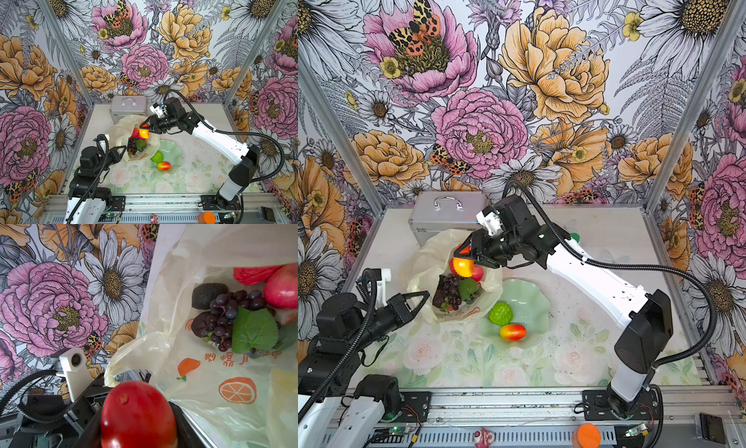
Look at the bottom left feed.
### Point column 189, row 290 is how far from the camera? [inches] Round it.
6 inches, roughly.

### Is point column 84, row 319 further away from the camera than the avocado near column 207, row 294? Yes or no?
Yes

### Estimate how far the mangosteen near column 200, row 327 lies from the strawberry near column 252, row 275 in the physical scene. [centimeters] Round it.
Roughly 12 centimeters in a straight line.

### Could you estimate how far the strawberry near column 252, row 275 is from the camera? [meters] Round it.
0.24 meters, roughly.

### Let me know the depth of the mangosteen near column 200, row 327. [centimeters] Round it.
Somewhere near 30 centimeters.

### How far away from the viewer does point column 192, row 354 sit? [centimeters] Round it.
About 33 centimeters.

